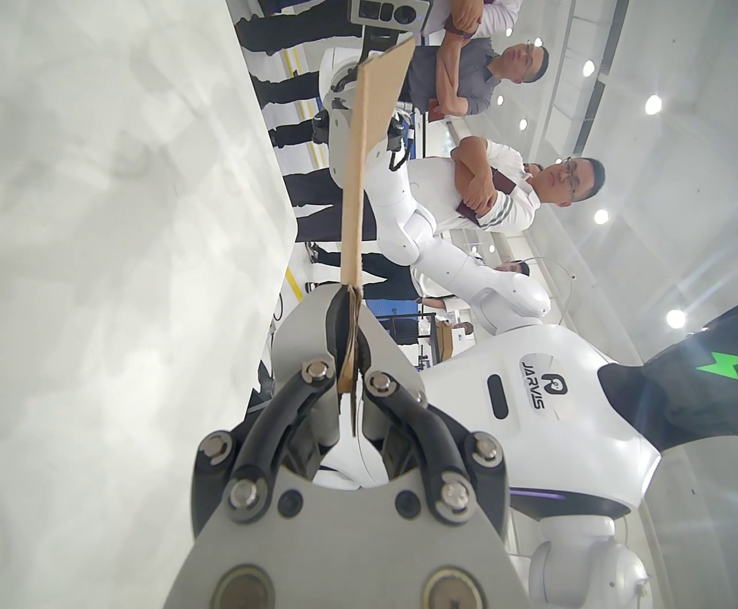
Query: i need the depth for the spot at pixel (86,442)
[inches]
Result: Roughly 8.0 inches.
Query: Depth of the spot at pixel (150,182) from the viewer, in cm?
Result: Its depth is about 28.2 centimeters.
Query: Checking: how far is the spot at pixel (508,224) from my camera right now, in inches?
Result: 42.4 inches from the camera.
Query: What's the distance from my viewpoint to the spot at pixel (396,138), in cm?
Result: The spot at pixel (396,138) sits about 26.0 centimeters away.
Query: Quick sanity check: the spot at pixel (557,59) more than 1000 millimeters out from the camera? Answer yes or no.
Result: yes
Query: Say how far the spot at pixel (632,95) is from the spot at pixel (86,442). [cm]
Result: They're about 455.4 centimeters apart.
